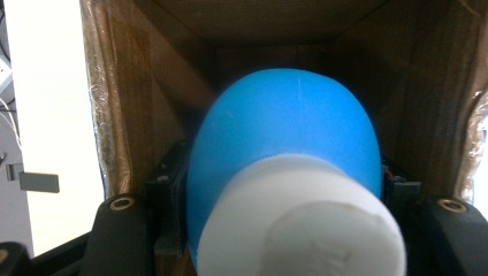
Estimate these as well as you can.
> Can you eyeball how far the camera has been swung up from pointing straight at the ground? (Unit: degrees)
12
